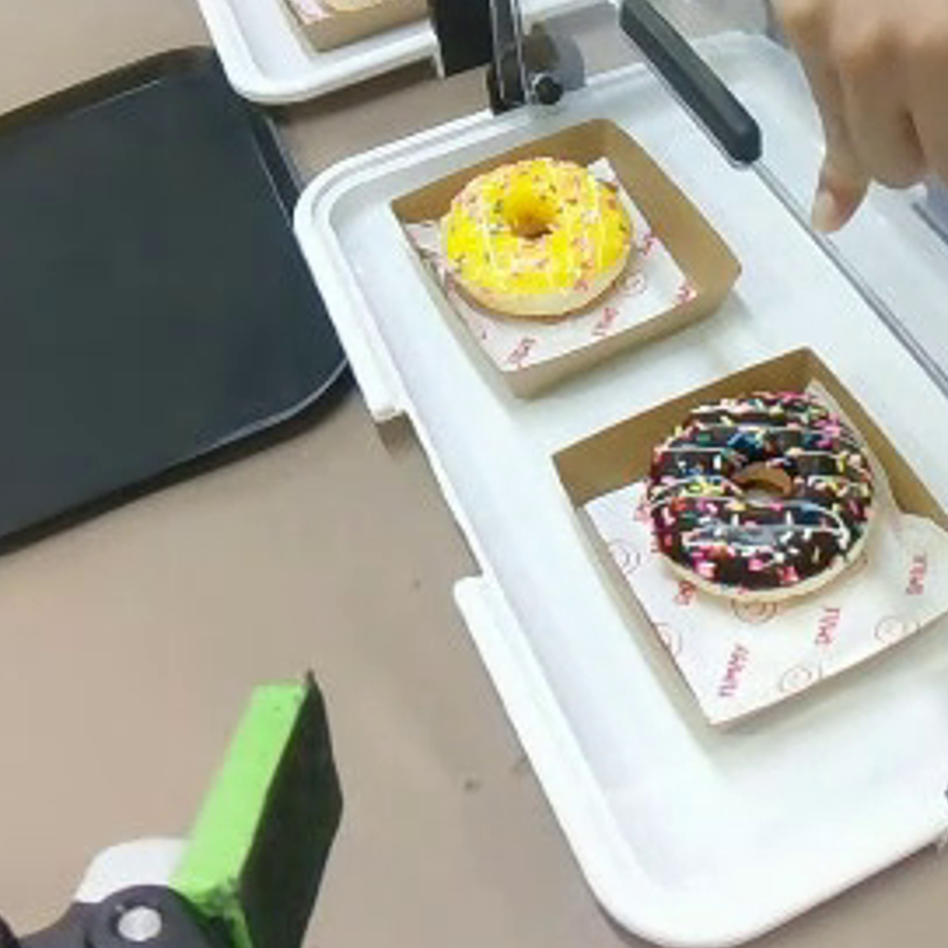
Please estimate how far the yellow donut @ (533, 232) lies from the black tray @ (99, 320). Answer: 25.7 cm
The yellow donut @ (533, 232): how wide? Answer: 9.4 cm
